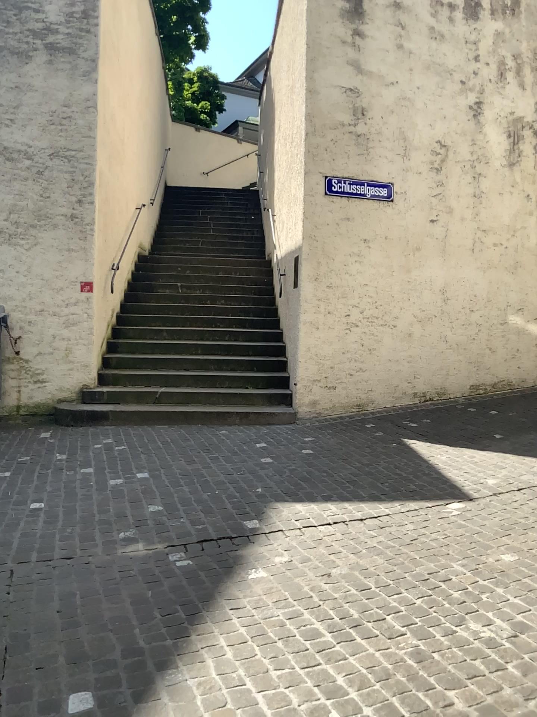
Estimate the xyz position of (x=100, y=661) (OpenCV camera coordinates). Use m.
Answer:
(-0.67, 1.20, 2.35)

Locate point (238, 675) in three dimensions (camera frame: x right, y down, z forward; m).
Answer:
(-0.12, 1.20, 2.24)

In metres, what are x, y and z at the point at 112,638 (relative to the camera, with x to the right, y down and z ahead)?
(-0.67, 1.19, 2.52)

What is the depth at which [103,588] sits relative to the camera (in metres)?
3.00

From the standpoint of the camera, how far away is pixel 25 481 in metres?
4.66

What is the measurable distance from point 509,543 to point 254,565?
149cm

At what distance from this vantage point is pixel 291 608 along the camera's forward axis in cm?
277

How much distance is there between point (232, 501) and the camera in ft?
14.2

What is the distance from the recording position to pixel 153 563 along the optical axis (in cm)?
330

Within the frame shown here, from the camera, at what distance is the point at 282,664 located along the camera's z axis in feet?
7.59

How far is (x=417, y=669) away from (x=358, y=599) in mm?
568

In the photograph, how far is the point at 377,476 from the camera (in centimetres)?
482

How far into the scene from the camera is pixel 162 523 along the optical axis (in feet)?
12.8

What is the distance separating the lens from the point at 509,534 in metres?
3.60
